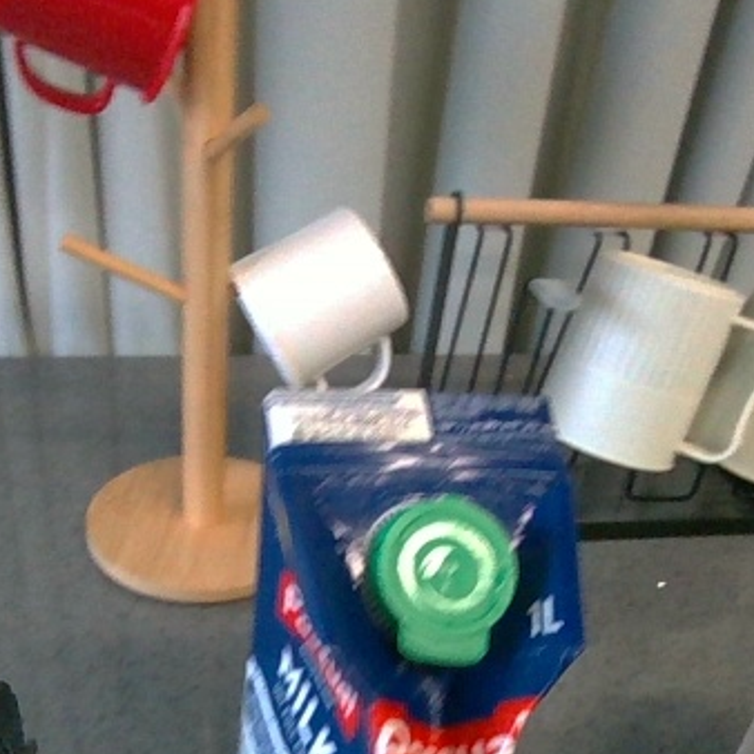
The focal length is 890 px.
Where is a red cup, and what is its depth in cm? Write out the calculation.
Pixel: (112, 16)
Opposite edges: (16, 36), (186, 36)
Size in pixels = 186 - 16 = 170 px
Actual size: about 6.3 cm
Distance from the camera = focal length * actual size / size in pixels = 890 * 6.3 / 170 = 33.0 cm
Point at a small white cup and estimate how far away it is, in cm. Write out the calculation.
Pixel: (652, 322)
Opposite edges: (624, 464), (703, 277)
Size in pixels = sqrt((703 - 624)^2 + (464 - 277)^2) = 203 px
Actual size: about 9.8 cm
Distance from the camera = focal length * actual size / size in pixels = 890 * 9.8 / 203 = 43.0 cm
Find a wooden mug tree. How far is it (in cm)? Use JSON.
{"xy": [172, 527], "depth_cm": 47.5}
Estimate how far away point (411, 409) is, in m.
0.205
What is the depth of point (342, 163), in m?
0.593
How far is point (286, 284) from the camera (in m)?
0.398
